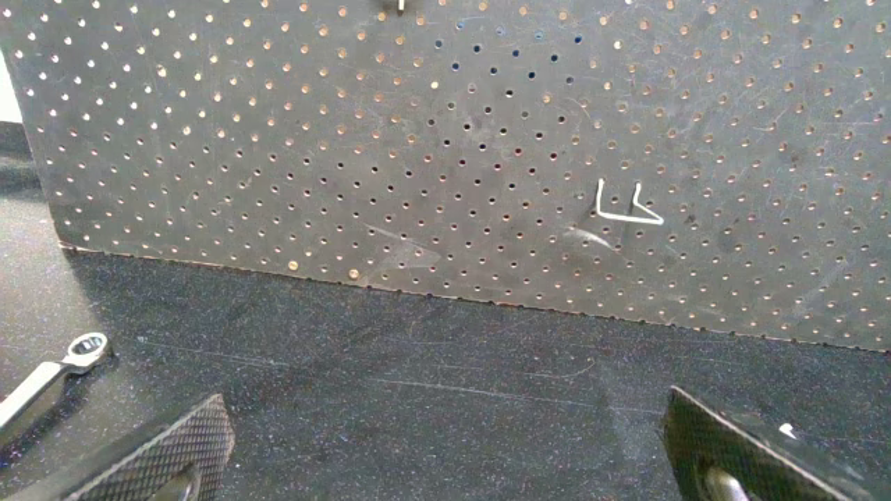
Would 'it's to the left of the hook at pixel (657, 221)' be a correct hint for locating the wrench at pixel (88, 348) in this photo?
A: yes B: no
A
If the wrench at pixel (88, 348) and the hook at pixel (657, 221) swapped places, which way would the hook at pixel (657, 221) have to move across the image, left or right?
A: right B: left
B
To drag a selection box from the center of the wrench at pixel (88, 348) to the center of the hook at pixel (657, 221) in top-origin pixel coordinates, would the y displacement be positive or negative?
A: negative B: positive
A
